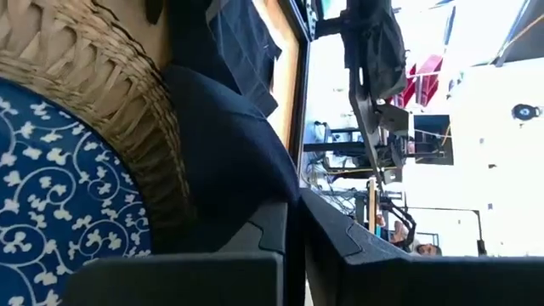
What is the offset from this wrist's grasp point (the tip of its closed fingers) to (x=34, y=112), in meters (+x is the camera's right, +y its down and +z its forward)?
(-0.126, -0.038, 0.023)

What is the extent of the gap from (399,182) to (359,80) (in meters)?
1.169

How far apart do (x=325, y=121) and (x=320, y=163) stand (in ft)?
1.966

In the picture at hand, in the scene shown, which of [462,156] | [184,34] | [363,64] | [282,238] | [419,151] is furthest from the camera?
[462,156]

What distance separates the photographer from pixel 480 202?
328.2 cm

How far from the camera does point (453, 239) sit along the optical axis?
3110 mm

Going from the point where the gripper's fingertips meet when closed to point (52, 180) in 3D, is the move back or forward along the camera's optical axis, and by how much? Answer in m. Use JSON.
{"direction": "forward", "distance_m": 0.035}

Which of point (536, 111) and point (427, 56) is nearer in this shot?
point (536, 111)

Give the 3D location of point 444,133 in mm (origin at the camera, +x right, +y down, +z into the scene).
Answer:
(1759, -197, 2790)

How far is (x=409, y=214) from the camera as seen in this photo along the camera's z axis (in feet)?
10.487

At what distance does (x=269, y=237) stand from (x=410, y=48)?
4811 mm

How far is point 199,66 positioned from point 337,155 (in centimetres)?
347.7

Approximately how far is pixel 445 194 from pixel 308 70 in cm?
361.4

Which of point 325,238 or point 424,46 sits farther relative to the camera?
point 424,46

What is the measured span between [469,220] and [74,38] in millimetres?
3857

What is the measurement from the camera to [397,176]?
188.8 cm

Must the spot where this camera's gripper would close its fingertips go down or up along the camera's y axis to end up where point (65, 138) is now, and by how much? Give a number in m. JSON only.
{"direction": "up", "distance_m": 0.026}

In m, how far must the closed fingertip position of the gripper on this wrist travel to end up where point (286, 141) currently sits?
0.384

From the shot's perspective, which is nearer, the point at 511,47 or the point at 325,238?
the point at 325,238

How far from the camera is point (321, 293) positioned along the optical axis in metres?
0.071

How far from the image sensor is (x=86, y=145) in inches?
6.01

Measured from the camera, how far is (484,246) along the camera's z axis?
2927mm

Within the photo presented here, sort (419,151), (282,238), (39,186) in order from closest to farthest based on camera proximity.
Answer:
(282,238)
(39,186)
(419,151)

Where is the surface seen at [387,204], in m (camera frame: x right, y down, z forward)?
(1.342, 0.598, 3.196)

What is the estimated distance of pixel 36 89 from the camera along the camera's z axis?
0.154 m

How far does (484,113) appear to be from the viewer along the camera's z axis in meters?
3.523

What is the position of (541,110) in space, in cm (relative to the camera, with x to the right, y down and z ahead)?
(314.4, -50.3, 318.7)
